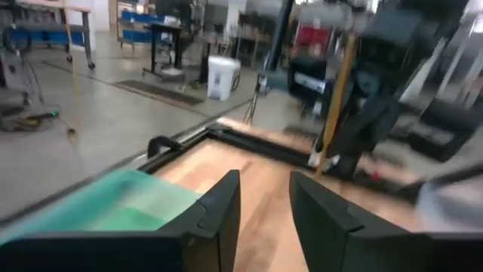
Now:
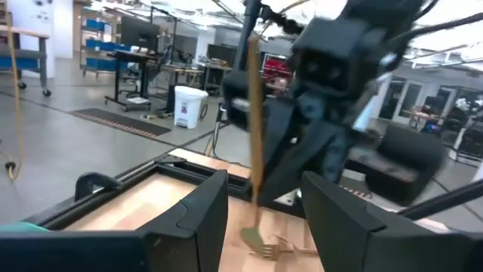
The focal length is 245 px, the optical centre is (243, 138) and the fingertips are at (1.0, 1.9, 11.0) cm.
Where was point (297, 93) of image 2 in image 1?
[355, 71]
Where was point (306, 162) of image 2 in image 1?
[362, 128]
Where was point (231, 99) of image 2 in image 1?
[293, 74]
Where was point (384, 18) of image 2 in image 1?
[437, 9]
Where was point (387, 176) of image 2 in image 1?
[426, 140]
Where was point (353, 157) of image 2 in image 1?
[399, 124]
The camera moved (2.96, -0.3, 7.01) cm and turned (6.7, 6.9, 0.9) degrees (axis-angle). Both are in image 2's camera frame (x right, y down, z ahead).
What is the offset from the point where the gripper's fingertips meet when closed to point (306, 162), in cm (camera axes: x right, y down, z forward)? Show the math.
In image 1: (362, 128)
Lens distortion: too large to triangulate
Depth by eye ≈ 18.1 cm
Right of the camera = (x − centre x) × depth / focal length = (306 − 243) × 18.1 / 245 = 4.7 cm
Down from the camera = (y − centre y) × depth / focal length = (162 − 138) × 18.1 / 245 = 1.8 cm
From the fingertips = (right, down, depth) − fingertips = (4.7, 1.8, 18.1) − (1.0, 1.9, 11.0) = (3.7, -0.1, 7.1) cm
Between the fingers? no
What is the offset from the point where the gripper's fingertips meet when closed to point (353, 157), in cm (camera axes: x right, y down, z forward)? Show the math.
In image 1: (399, 124)
Lens distortion: small
Corrected for the turn = (399, 124) rotated by (-6.7, -6.9, -0.9) degrees = (360, 151)
Shift in x = 360 − 353 = 7 px, too small to triangulate
Depth by eye ≈ 19.5 cm
Right of the camera = (x − centre x) × depth / focal length = (353 − 243) × 19.5 / 245 = 8.8 cm
Down from the camera = (y − centre y) × depth / focal length = (157 − 138) × 19.5 / 245 = 1.5 cm
From the fingertips = (right, down, depth) − fingertips = (8.8, 1.5, 19.5) − (1.0, 1.9, 11.0) = (7.8, -0.4, 8.5) cm
Between the fingers? no
